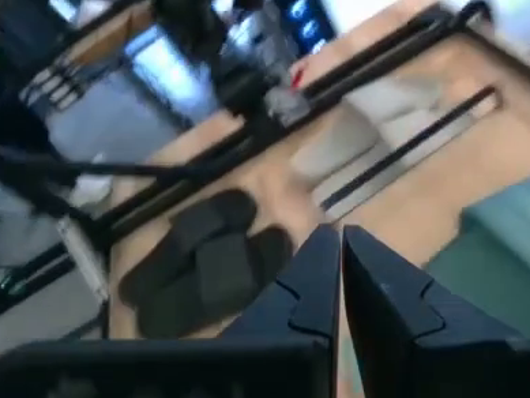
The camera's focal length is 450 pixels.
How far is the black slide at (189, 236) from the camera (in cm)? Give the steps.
Real size ≈ 25.0 cm
Edges: (120, 283), (251, 196)
Apparent size = sqrt((251 - 120)^2 + (283 - 196)^2) = 157 px
Depth = focal length * real size / apparent size = 450 * 25.0 / 157 = 71.7 cm
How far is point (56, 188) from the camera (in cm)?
70.8
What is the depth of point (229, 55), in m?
0.69
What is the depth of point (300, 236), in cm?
63.5
